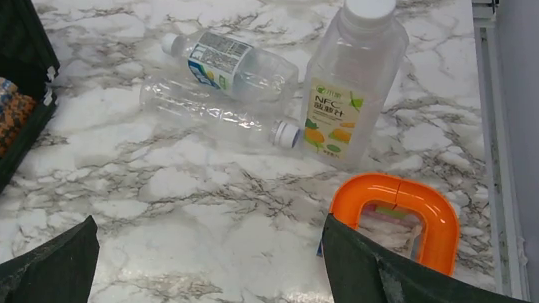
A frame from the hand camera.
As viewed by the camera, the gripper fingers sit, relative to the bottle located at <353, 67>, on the left.
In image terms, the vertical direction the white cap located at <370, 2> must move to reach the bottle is down.
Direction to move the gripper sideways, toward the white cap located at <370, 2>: right.
